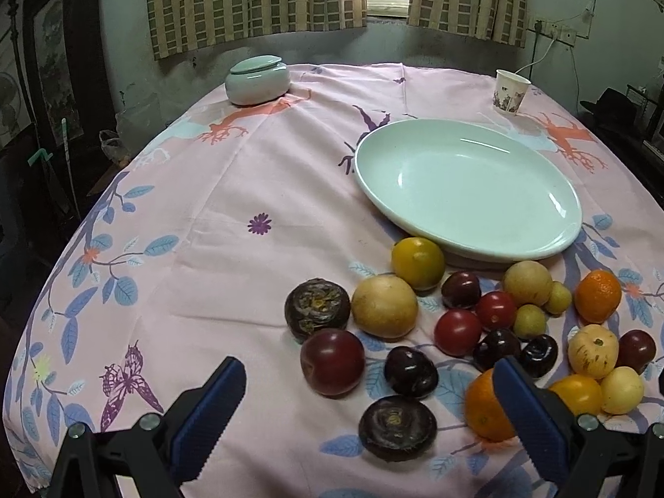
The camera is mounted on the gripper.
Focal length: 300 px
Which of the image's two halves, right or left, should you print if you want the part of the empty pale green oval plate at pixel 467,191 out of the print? left
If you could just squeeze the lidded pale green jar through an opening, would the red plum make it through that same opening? yes
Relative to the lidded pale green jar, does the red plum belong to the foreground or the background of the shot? the foreground
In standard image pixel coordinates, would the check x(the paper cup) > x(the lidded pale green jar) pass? yes
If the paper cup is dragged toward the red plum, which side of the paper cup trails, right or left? right
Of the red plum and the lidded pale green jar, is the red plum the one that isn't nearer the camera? no
